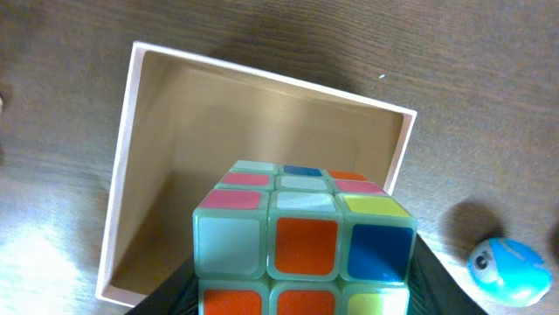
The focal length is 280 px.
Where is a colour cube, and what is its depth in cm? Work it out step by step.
Position in the image: (306, 297)
Endpoints: (270, 298), (340, 298)
Size in pixels = 340 − 270 = 70 px
Actual size ≈ 1.9 cm
Distance from the camera = focal length × actual size ÷ size in pixels = 280 × 1.9 ÷ 70 = 7.6 cm
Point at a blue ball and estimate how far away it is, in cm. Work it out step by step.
Position in the image: (511, 275)
Endpoints: (487, 293), (531, 249)
Size in pixels = √((531 − 487)² + (293 − 249)²) = 62 px
Actual size ≈ 5.6 cm
Distance from the camera = focal length × actual size ÷ size in pixels = 280 × 5.6 ÷ 62 = 25.3 cm
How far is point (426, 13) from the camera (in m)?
0.265
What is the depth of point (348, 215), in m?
0.076
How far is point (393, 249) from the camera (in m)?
0.076
